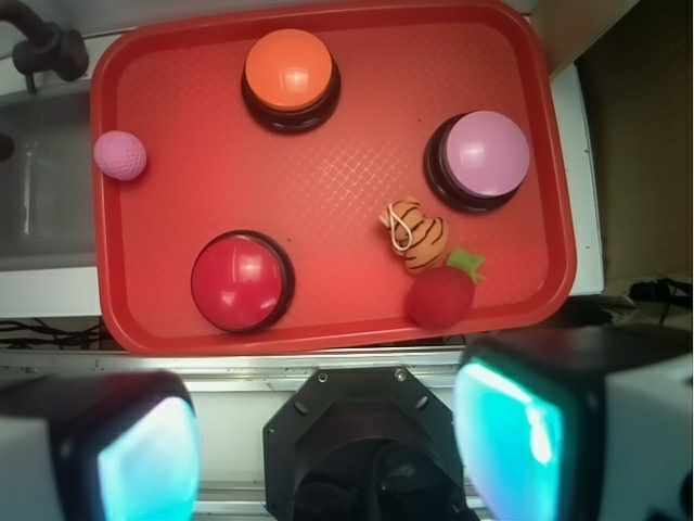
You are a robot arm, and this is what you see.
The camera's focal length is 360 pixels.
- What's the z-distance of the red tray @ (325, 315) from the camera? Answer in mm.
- About 307 millimeters.
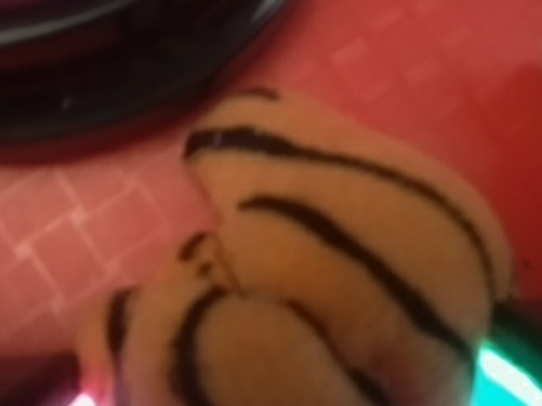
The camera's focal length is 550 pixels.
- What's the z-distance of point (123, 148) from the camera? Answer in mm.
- About 74 millimeters.
